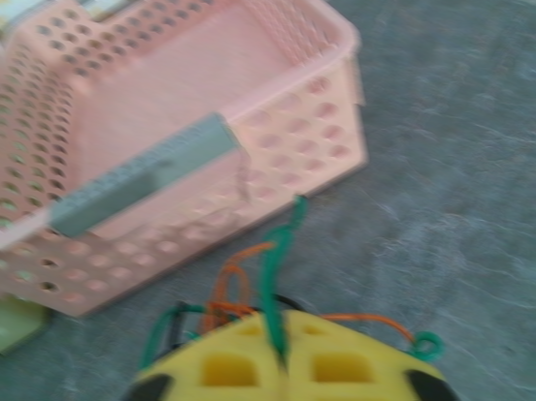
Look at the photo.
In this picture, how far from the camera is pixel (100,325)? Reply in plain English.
Pixel (100,325) sits 8.7 in from the camera.
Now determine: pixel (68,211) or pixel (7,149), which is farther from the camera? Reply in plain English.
Of pixel (68,211) and pixel (7,149), the camera is farther from pixel (7,149).
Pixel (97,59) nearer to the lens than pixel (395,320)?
no
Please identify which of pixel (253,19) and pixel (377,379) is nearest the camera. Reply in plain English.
Between pixel (253,19) and pixel (377,379), the one more in the foreground is pixel (377,379).
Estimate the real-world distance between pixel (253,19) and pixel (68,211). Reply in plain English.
Measured in 3D, the distance from pixel (253,19) to pixel (68,211) is 10.9 in.
